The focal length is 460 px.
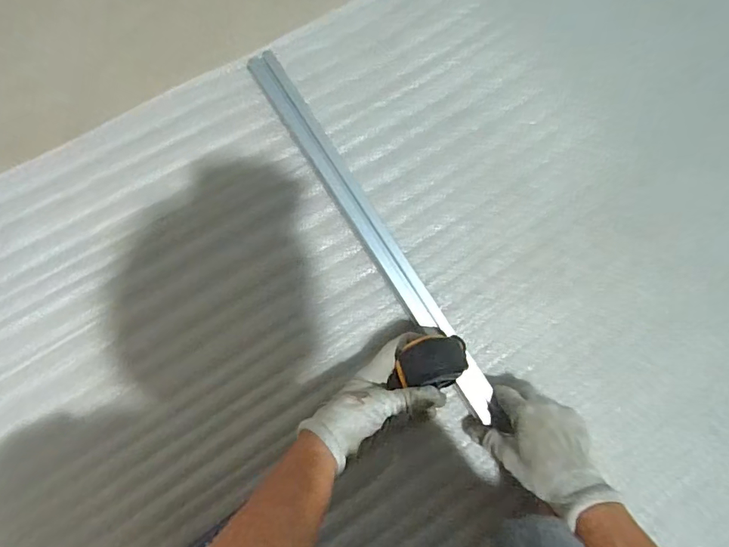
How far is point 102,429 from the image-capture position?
1.588 feet

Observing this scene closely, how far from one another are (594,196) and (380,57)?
32.4 centimetres

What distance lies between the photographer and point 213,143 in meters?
0.544

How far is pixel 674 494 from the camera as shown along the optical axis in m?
0.545

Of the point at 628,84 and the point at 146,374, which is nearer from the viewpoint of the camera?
the point at 146,374

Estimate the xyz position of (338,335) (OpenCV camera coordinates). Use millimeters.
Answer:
(-30, 70, 527)

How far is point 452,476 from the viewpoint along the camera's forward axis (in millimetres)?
515

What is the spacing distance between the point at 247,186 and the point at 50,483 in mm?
367

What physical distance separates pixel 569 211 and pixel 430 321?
238 millimetres

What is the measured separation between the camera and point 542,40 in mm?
587

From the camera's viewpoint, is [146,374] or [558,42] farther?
[558,42]

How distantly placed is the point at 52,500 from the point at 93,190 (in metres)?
0.324

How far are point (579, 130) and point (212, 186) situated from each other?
0.459 meters

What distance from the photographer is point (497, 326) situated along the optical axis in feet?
1.800

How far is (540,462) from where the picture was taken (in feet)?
1.388

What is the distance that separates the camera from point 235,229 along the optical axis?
1.768ft

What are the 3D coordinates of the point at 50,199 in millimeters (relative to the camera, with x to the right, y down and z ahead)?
(-347, -81, 513)

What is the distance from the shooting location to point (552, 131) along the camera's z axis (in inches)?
22.89

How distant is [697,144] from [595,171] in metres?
0.129

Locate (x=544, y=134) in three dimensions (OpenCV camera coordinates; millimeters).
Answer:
(224, -173, 580)

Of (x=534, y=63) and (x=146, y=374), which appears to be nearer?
(x=146, y=374)
